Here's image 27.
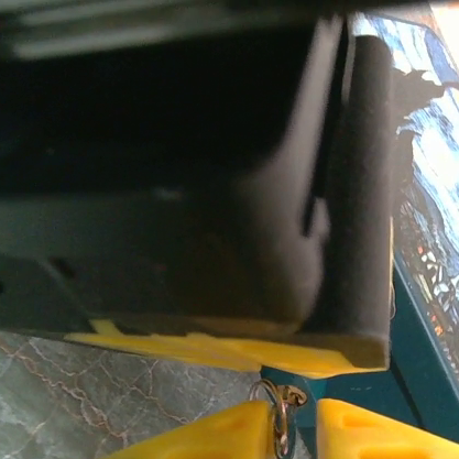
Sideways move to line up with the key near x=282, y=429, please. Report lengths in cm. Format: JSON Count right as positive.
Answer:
{"right_cm": -0.3}
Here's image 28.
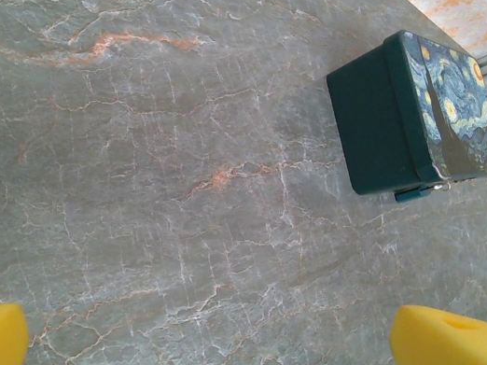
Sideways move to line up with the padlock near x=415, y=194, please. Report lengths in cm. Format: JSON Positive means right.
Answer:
{"right_cm": 20.8}
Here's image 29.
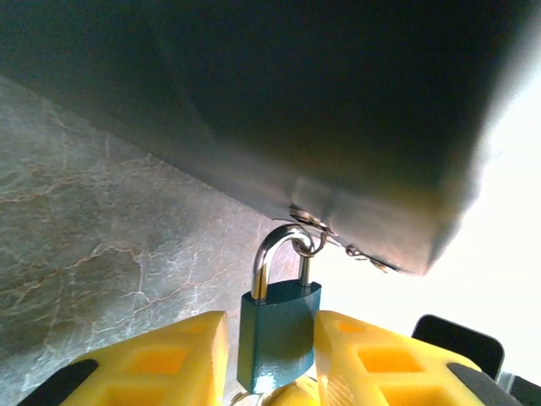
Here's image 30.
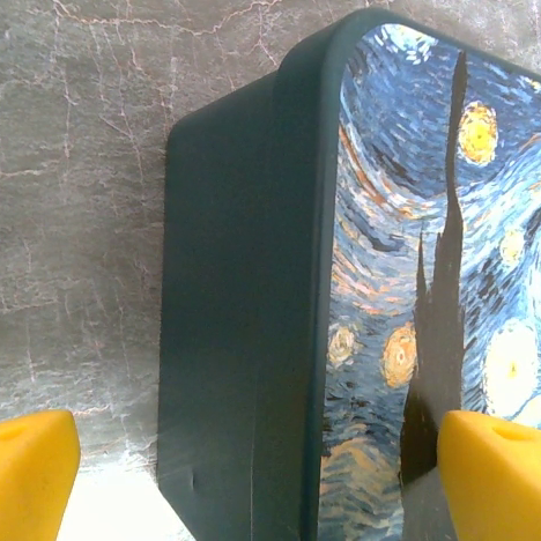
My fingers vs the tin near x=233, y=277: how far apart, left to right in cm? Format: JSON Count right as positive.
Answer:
{"right_cm": -0.5}
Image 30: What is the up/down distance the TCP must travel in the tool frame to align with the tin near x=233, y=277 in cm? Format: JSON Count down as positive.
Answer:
{"down_cm": -2.9}
